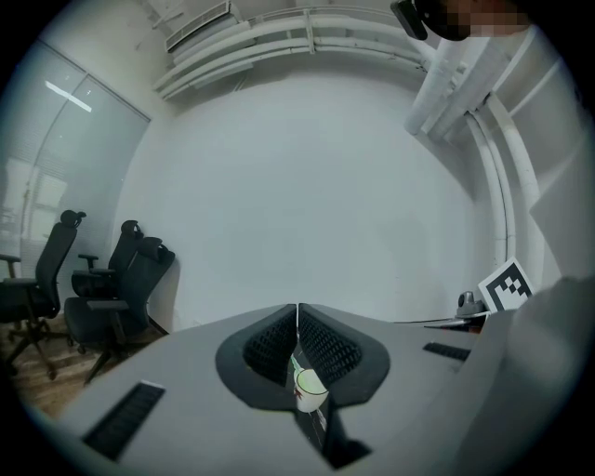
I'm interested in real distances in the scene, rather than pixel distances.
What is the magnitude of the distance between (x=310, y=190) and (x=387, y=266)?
64.8 cm

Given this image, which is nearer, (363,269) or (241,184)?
(363,269)

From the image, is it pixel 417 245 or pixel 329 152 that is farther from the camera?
pixel 329 152

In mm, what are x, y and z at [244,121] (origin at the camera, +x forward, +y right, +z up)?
(1007, -483, 1044)

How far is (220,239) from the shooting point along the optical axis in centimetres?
91.3

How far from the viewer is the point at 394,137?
2.573ft

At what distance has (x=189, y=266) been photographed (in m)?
0.947

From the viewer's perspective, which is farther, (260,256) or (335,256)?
(260,256)

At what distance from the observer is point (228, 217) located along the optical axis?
0.920 m

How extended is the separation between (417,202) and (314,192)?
0.673 meters

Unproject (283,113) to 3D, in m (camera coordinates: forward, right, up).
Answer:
(0.946, -0.123, 1.029)

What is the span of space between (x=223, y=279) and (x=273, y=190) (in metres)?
0.695

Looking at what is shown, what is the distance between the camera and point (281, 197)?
0.868 metres

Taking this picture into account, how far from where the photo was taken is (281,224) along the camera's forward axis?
2.789ft

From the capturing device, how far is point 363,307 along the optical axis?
72.6 cm

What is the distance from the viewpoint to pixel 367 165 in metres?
0.798

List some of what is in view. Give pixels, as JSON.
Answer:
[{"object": "cup", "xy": [310, 386]}]

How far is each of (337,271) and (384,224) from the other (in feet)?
1.286
